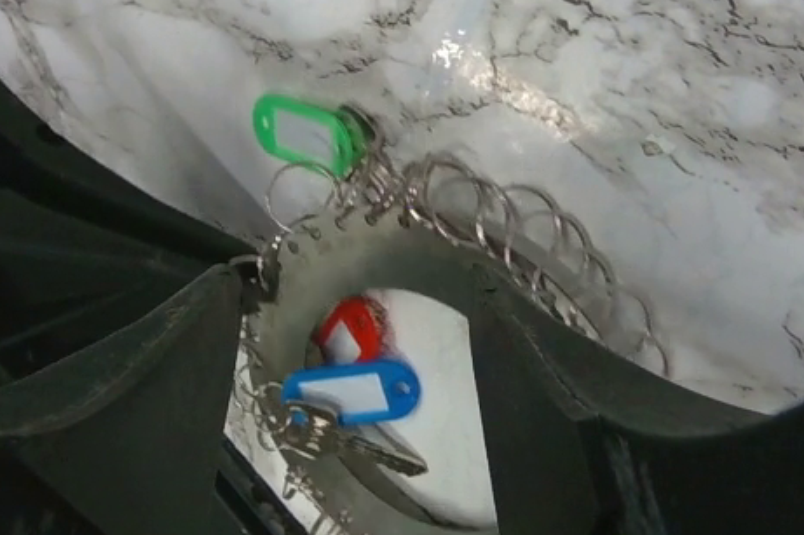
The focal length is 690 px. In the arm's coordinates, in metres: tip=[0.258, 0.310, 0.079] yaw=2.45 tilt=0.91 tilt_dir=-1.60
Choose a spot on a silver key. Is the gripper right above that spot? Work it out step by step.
Silver key: at (314, 433)
Going straight down, the gripper lands at: (494, 220)
Offset right in the picture ≈ -0.066 m
Offset up in the picture ≈ -0.087 m
Picture right, in the arm's axes = (cos(yaw), sin(yaw)) = (cos(2.45), sin(2.45)) = (-0.770, 0.638)
Picture up, in the arm's axes = (-sin(yaw), cos(yaw)) = (-0.638, -0.770)
Move = offset right × picture right + offset up × picture up = -0.066 × (-0.770, 0.638) + (-0.087) × (-0.638, -0.770) = (0.106, 0.025) m
Target = tip + move = (0.258, 0.310) + (0.106, 0.025) = (0.364, 0.335) m
Length of the move = √(0.106² + 0.025²) = 0.109 m
Lined up (within 0.02 m)? 0.109 ≥ 0.02, so no
